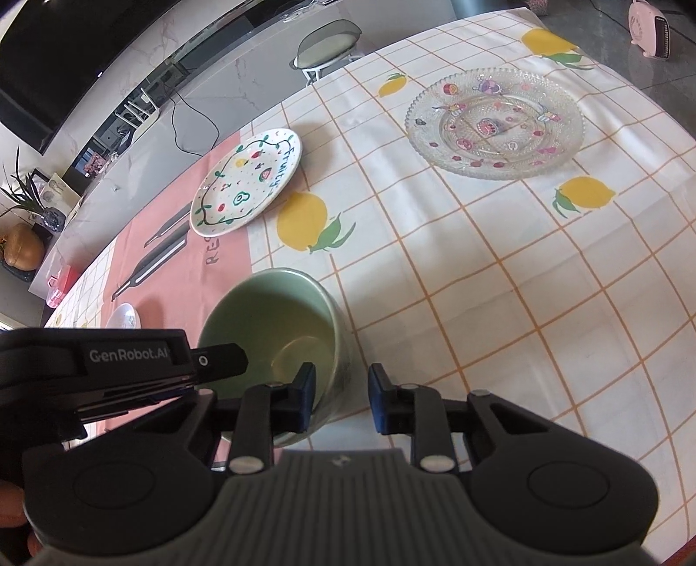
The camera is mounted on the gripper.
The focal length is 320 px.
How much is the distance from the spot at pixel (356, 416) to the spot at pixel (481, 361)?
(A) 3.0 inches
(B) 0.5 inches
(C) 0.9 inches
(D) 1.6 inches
A
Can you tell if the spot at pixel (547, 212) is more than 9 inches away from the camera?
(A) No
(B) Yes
A
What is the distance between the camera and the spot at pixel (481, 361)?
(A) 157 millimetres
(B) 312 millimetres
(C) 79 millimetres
A
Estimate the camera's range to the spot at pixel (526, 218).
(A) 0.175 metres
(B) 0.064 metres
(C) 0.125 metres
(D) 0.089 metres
A
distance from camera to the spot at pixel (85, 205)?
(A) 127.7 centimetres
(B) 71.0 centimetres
A
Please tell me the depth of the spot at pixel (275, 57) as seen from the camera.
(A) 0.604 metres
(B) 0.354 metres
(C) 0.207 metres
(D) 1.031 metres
D
